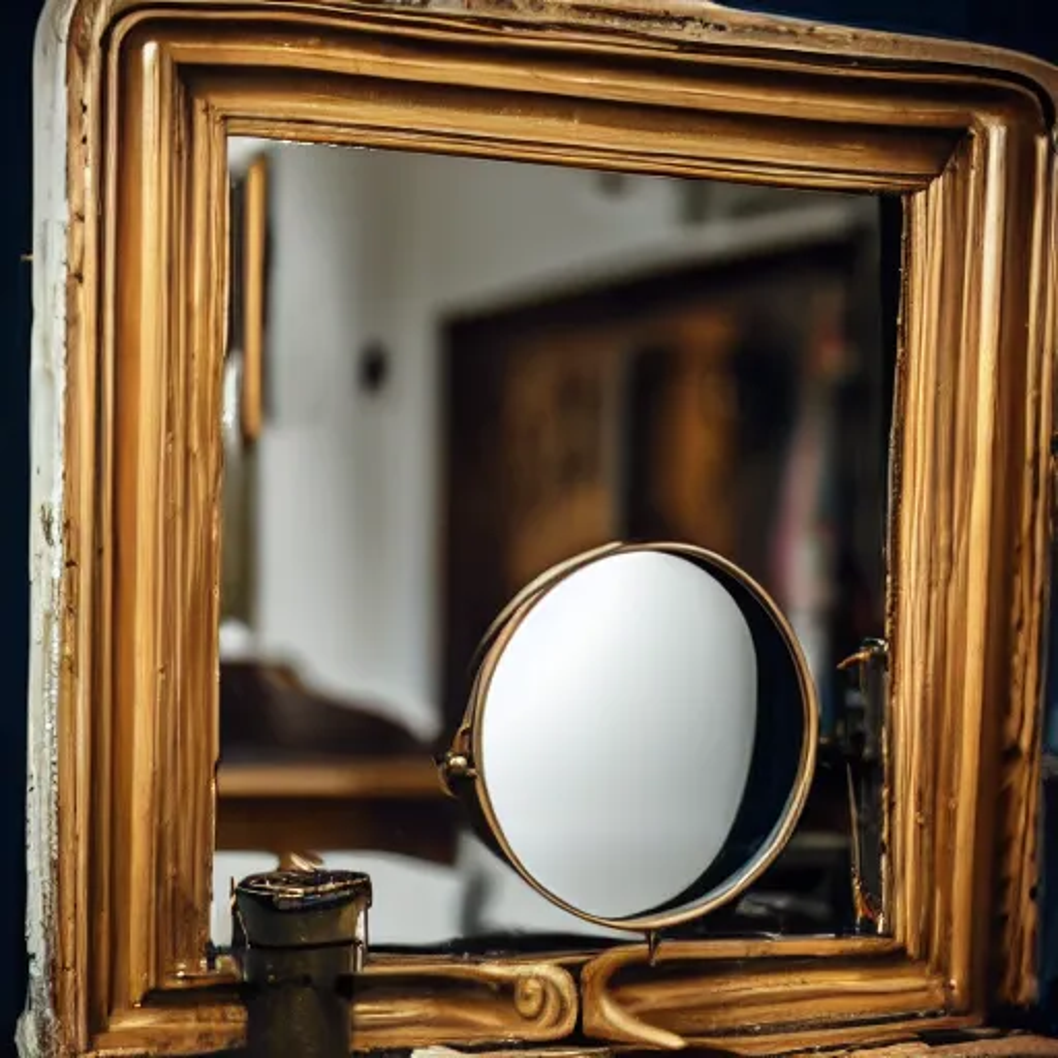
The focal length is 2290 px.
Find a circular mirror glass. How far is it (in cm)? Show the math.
Position in the image: (641, 736)
Edge pixels: (620, 926), (666, 546)
Apparent size = √((666 - 620)² + (926 - 546)²) = 383 px
Physical size ≈ 17.0 cm
Distance = focal length · physical size / apparent size = 2290 · 17.0 / 383 = 101.6 cm
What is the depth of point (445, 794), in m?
1.002
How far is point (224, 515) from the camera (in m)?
0.960
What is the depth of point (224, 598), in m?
0.962
